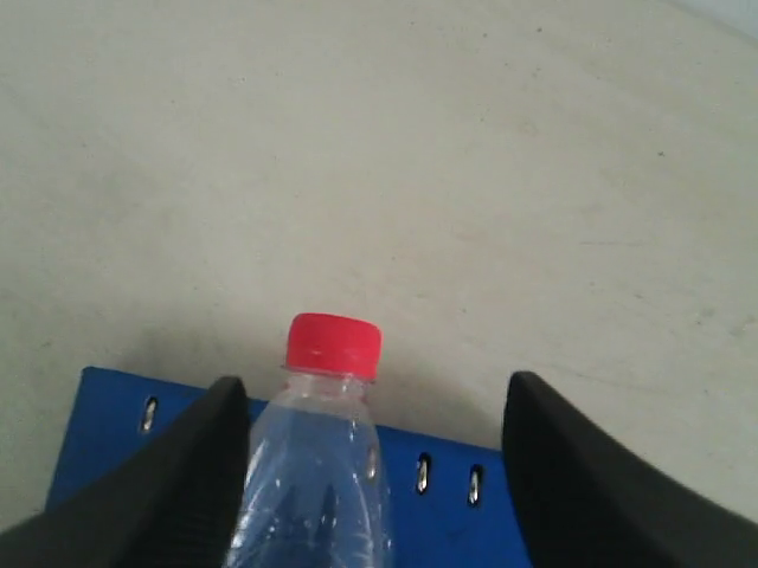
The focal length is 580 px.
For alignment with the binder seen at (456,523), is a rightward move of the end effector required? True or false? True
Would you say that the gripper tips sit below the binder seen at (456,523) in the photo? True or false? False.
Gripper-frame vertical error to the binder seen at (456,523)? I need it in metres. The gripper should go 0.094 m down.
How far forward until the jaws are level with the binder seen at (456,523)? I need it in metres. The binder seen at (456,523): 0.066 m.
